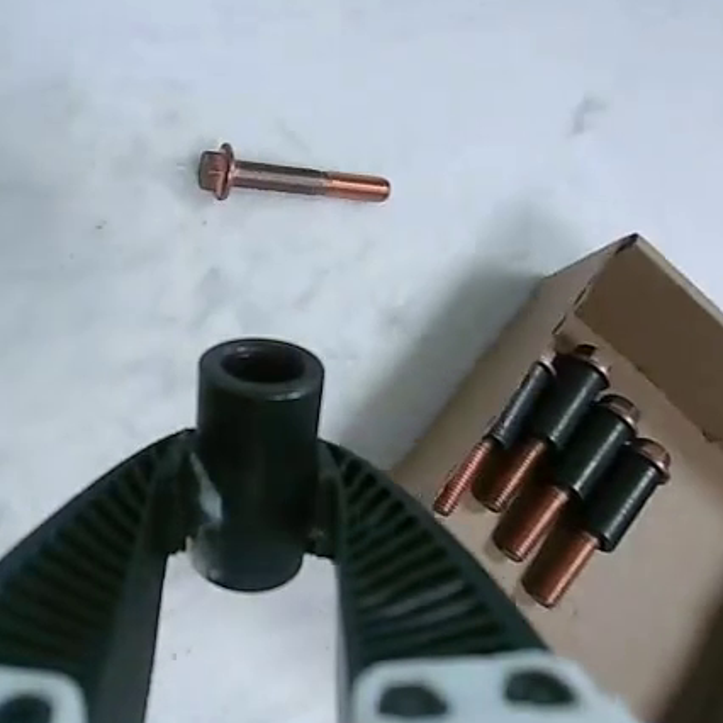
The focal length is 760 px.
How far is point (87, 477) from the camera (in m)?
0.247
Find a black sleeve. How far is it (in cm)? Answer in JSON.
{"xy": [258, 394], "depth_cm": 11.4}
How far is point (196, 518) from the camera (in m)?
0.123
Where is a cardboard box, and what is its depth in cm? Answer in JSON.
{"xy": [623, 284], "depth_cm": 27.6}
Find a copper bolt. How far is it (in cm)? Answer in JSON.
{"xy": [292, 182], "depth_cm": 27.8}
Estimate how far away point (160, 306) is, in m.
0.265
